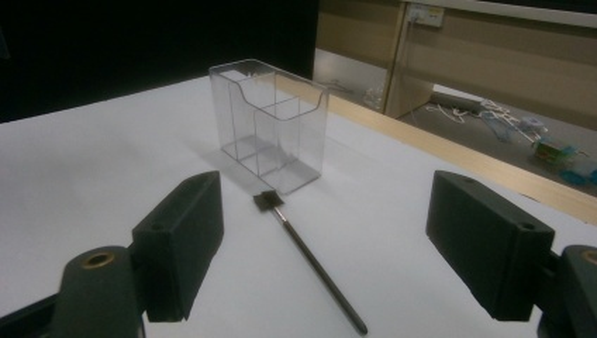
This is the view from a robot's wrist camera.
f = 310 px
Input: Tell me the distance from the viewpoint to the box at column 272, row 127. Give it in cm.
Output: 27.2
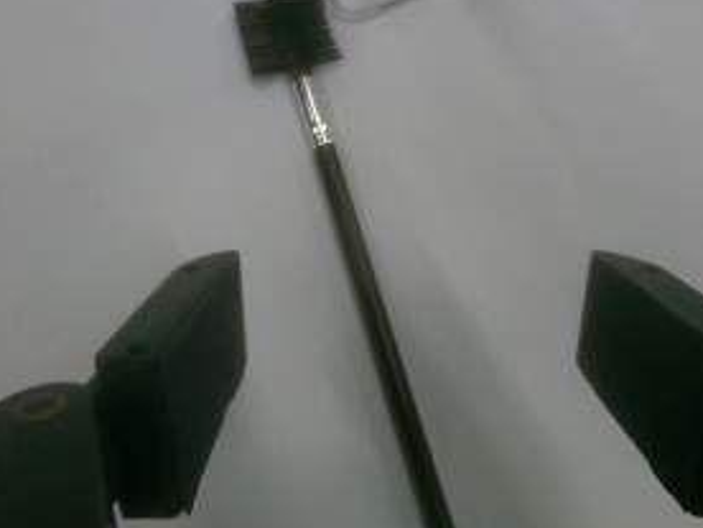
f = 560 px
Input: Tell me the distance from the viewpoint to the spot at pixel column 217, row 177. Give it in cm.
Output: 14.4
